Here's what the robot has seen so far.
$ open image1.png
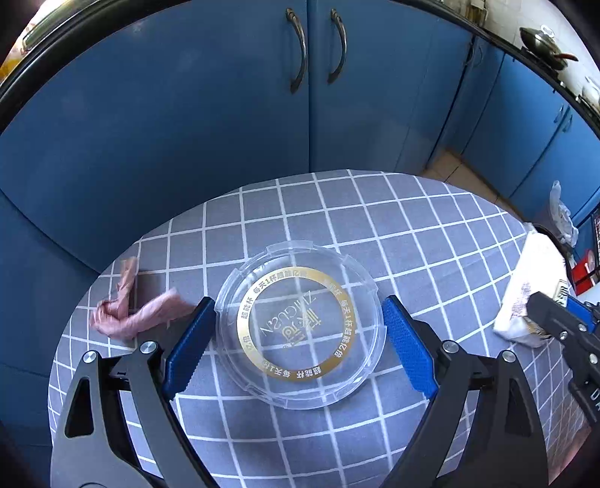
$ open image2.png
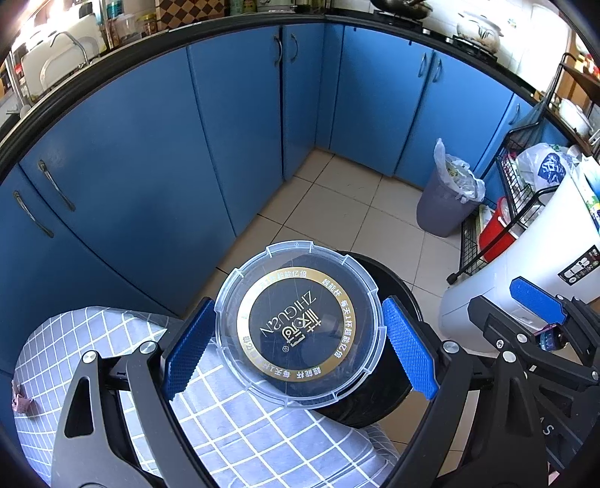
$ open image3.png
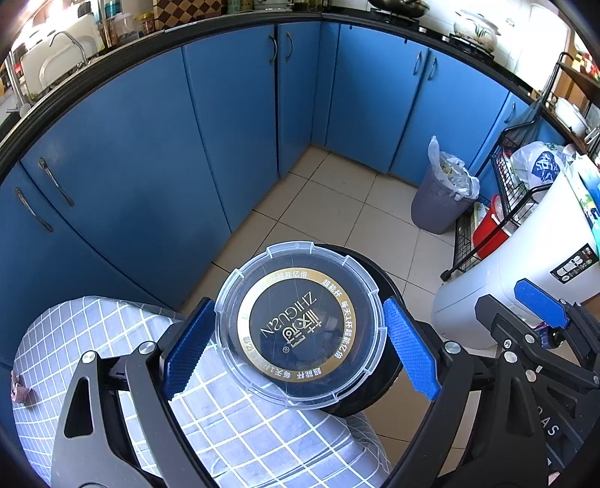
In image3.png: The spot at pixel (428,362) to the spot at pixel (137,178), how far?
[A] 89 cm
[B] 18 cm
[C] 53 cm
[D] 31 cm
[C]
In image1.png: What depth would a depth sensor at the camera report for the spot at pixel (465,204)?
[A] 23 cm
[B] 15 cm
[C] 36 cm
[B]
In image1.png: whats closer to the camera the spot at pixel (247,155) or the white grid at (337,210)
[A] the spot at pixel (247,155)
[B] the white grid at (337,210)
[B]
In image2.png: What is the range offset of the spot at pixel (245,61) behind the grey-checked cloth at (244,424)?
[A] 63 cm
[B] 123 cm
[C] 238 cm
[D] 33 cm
[D]
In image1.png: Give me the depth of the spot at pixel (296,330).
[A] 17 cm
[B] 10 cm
[B]
